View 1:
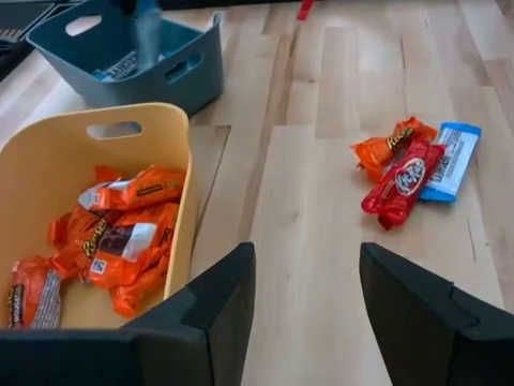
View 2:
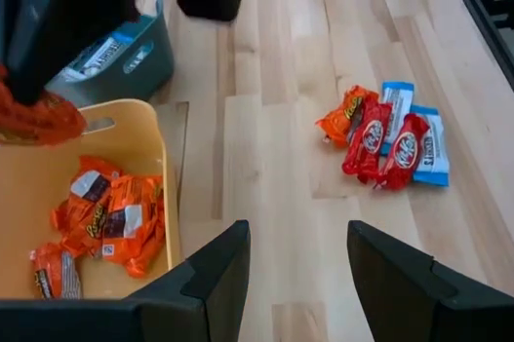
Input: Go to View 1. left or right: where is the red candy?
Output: Right
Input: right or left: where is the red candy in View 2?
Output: Right
